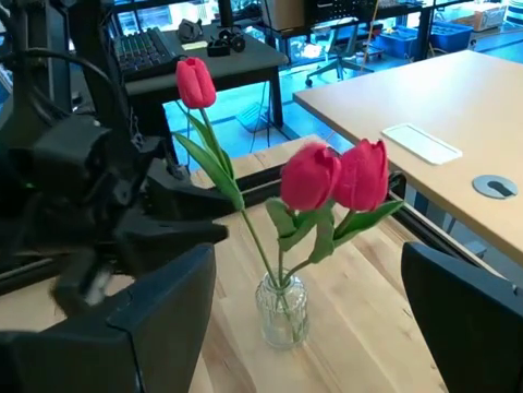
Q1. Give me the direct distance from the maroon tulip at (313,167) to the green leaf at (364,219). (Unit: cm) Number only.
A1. 7.3

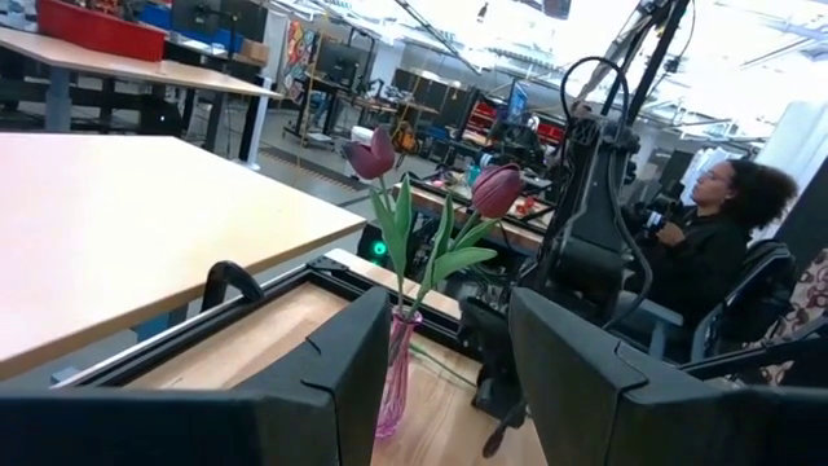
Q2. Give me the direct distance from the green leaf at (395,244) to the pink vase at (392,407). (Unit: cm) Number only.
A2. 18.8

